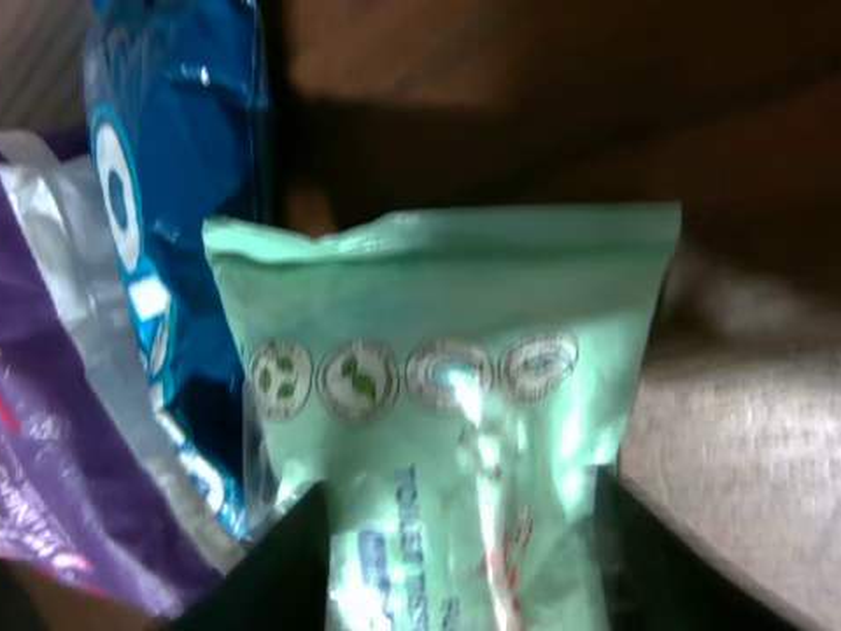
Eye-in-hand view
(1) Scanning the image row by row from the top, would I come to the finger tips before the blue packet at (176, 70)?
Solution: No
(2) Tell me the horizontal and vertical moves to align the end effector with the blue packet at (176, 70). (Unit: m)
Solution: Left by 0.049m and up by 0.068m
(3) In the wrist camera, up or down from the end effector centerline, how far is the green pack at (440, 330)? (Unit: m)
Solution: Up by 0.032m
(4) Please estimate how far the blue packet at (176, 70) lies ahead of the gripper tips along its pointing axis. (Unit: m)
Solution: 0.040m
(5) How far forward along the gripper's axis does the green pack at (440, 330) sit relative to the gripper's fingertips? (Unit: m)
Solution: 0.007m
